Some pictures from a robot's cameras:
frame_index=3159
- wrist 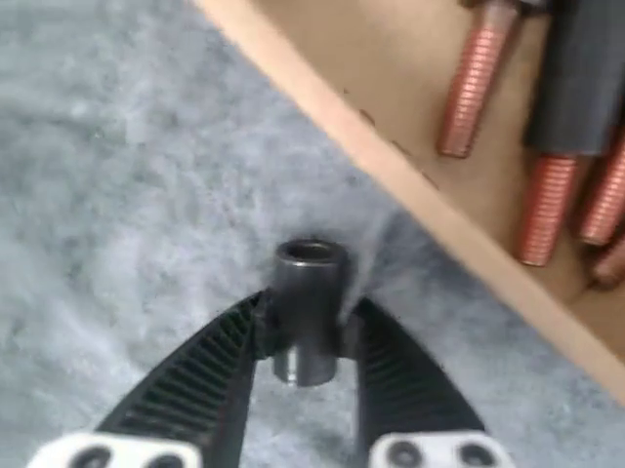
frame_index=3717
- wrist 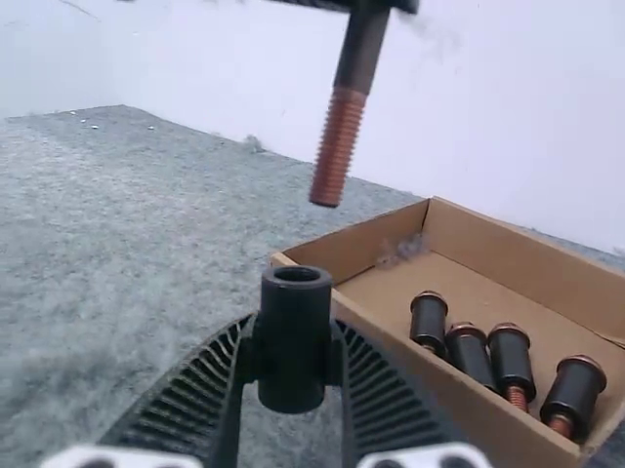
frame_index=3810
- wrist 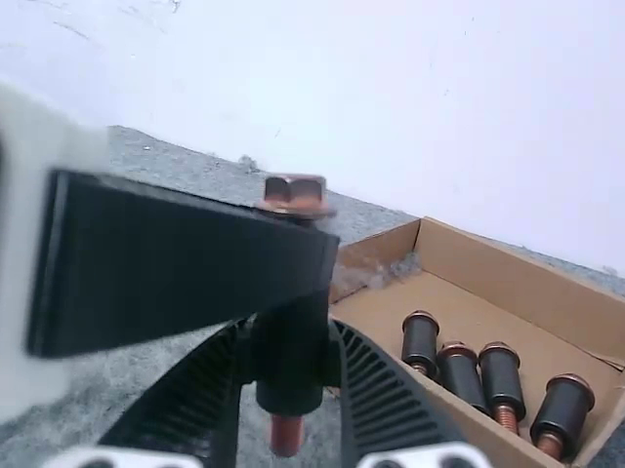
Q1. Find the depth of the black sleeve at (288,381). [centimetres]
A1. 11.9

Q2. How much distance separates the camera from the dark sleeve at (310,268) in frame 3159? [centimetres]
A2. 11.4

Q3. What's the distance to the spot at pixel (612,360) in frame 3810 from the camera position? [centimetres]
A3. 27.0

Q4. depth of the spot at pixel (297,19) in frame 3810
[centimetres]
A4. 49.3

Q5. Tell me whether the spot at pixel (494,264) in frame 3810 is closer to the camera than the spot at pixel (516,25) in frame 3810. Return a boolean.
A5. true

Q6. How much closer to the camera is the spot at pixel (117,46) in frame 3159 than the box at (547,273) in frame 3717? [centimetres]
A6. 16.8

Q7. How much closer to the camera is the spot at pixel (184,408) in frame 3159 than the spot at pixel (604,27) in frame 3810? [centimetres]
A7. 26.5

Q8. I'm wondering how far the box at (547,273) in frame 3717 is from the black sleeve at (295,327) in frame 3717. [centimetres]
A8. 24.2

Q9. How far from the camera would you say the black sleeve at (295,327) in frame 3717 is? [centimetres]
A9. 11.5

